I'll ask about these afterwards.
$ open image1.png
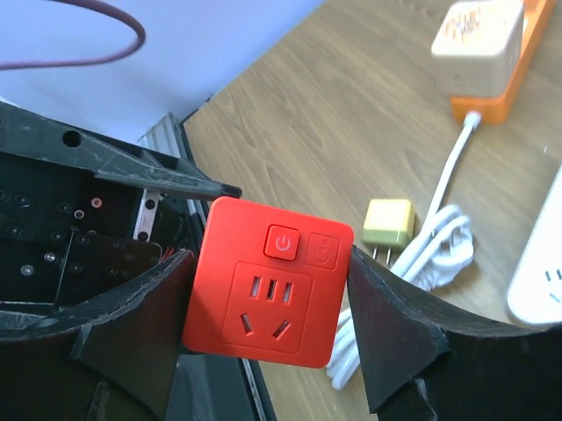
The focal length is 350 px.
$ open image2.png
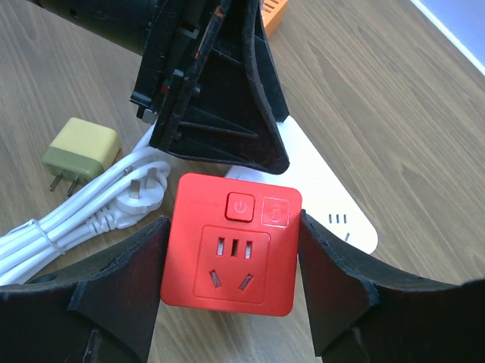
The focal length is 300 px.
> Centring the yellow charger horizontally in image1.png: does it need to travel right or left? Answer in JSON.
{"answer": "left"}
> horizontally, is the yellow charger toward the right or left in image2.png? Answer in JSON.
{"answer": "left"}
